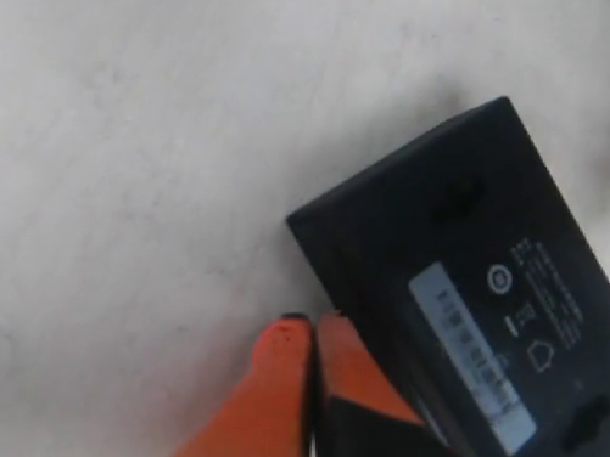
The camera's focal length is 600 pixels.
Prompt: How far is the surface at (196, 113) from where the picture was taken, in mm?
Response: 116mm

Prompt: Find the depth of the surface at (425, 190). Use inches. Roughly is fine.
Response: 4in

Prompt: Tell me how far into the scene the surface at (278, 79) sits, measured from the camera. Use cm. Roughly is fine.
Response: 12cm

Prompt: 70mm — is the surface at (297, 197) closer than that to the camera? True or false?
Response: False

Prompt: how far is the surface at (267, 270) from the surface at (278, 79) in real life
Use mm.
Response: 40mm

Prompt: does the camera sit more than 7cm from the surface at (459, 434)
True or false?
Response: True

